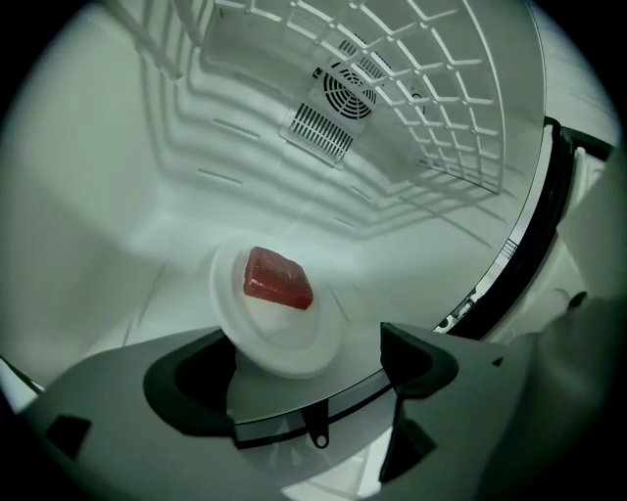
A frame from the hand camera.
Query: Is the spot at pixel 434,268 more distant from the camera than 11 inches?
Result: no
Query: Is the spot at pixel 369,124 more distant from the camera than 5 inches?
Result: yes
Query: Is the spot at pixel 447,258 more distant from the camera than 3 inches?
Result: yes
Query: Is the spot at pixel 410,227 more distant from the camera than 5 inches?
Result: yes
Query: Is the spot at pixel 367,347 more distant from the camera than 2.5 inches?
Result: yes
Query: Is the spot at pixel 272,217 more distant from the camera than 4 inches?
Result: yes
